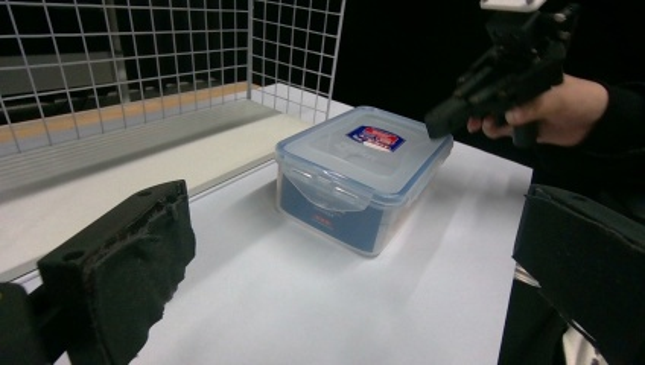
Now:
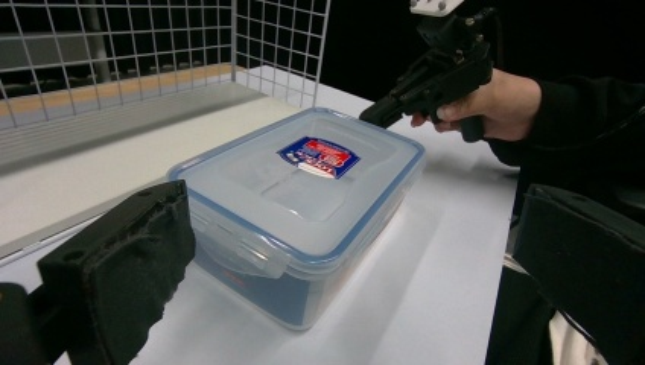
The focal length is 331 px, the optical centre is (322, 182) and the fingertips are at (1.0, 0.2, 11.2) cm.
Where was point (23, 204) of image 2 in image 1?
[59, 217]
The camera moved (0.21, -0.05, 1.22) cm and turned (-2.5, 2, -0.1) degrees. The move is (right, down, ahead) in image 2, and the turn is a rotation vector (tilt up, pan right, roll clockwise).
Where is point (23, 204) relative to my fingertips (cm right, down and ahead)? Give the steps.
In image 1: (59, 217)
Lens distortion: small
Corrected for the turn = (59, 217) rotated by (2.5, -2, 0.1) degrees = (41, 203)
Shift in x = 41 - 23 = 18 px
Pixels from centre = 41 - 322 = -281 px
Depth = (focal length * move right - pixels from centre * move ahead) / shift = (331 * 0.21 - (-281) * 1.22) / 18 = (69.51 - (-342.82)) / 18 = 412.33 / 18 = 22.9 cm
Right of the camera ~ -20.9 cm
Down from the camera ~ 1.5 cm
Offset = (right, down, depth) - fingertips = (-20.9, 1.5, 22.9) - (1.0, 0.2, 11.2) = (-21.9, 1.3, 11.7) cm
Between the fingers? no
